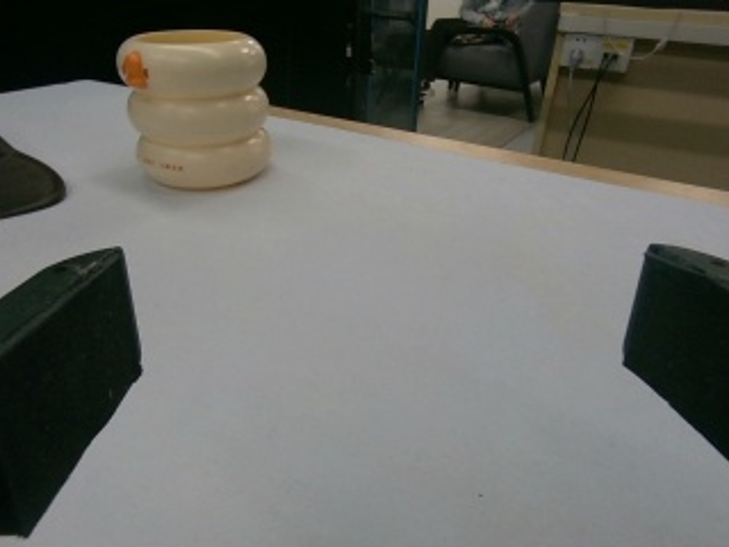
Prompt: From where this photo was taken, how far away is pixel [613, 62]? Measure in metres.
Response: 1.340 m.

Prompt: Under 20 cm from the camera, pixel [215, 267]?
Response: No.

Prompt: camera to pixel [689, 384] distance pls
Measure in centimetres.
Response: 8.2 cm.

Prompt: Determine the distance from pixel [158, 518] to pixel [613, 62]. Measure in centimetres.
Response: 153.6 cm.

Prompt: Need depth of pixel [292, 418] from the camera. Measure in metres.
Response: 0.185 m.

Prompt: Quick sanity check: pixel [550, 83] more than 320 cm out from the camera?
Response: No.

